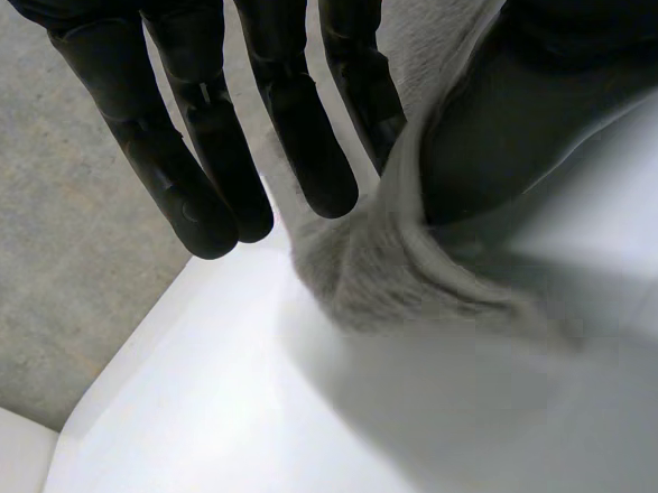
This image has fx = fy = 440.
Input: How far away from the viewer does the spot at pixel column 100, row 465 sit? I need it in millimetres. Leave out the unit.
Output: 362
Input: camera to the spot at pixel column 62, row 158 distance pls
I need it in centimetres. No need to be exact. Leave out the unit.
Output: 52
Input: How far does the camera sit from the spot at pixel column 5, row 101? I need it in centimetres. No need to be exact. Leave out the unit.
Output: 49
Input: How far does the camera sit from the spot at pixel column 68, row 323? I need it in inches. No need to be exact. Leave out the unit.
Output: 22
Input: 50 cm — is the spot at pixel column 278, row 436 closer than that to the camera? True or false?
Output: true
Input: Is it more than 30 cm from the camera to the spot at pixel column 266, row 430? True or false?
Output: false
